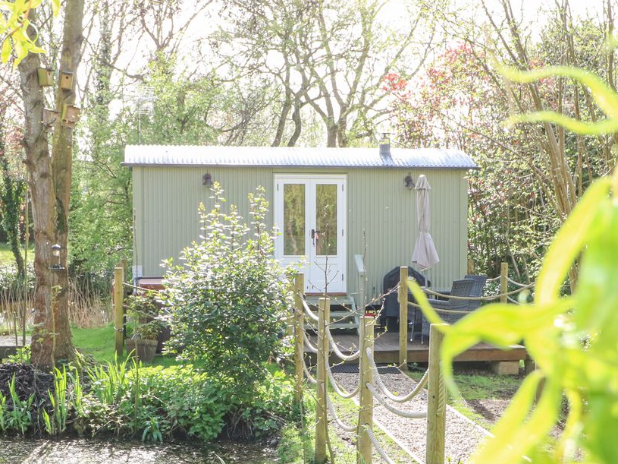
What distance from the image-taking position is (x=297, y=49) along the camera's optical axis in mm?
22724

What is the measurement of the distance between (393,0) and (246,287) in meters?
15.5

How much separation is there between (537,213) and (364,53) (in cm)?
1416

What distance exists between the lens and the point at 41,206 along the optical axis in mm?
9886

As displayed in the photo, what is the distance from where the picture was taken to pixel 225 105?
21.8 meters

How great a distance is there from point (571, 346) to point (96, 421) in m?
8.60

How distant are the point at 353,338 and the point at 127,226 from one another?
26.5 feet

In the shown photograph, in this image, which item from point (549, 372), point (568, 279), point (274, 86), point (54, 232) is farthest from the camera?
point (274, 86)

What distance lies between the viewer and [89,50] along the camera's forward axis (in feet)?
77.8

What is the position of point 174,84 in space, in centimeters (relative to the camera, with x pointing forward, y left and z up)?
(2032, 311, 340)

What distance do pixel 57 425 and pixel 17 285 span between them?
7.78 m

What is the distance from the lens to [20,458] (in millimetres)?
7591

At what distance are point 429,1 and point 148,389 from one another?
471 centimetres

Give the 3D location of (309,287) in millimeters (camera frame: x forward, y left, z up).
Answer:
(14376, 1, -927)

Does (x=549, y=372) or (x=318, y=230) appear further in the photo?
(x=318, y=230)

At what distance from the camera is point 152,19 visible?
24291mm

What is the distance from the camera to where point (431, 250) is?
13.4m

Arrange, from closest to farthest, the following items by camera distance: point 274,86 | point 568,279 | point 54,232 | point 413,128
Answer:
point 568,279 → point 54,232 → point 413,128 → point 274,86

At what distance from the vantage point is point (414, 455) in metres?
6.65

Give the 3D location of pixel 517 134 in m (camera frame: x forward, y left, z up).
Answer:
(9.04, -2.16, 1.00)

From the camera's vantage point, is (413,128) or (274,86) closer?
(413,128)

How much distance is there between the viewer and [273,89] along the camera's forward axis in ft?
79.3

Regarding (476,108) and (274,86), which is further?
(274,86)
